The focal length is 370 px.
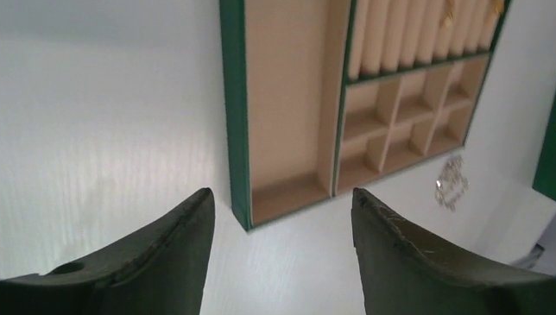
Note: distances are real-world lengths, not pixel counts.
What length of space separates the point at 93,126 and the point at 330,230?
21.4 centimetres

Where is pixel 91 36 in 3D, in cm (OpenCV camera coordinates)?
(-8.0, -5.2, 16.0)

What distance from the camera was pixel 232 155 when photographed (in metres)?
0.22

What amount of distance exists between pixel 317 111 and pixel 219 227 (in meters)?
0.10

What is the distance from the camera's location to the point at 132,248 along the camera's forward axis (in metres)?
0.09

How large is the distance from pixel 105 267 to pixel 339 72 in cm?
17.1

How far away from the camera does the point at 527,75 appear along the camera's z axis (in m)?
0.37

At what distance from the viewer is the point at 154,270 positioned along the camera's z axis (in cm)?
8.0

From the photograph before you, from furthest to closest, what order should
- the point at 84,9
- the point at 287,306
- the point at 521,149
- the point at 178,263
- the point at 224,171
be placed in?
the point at 521,149 → the point at 287,306 → the point at 224,171 → the point at 84,9 → the point at 178,263

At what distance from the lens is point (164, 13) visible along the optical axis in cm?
16.9

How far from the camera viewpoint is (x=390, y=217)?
10.7 cm

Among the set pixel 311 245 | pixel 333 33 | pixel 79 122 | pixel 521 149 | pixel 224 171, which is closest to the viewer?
pixel 79 122

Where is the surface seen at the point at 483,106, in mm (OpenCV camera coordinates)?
(203, -50, 358)

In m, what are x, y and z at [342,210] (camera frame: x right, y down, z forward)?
(0.056, 0.045, 0.320)

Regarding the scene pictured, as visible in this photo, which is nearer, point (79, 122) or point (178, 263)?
point (178, 263)

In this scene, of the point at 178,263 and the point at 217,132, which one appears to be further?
the point at 217,132

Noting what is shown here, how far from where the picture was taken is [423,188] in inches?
14.79

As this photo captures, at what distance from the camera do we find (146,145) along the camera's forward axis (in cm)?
19.8

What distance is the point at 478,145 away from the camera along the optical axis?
1.285 feet

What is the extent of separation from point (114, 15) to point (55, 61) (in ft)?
0.10

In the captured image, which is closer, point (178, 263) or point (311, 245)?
point (178, 263)

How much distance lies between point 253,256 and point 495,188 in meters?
0.36

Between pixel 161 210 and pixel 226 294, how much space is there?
109mm
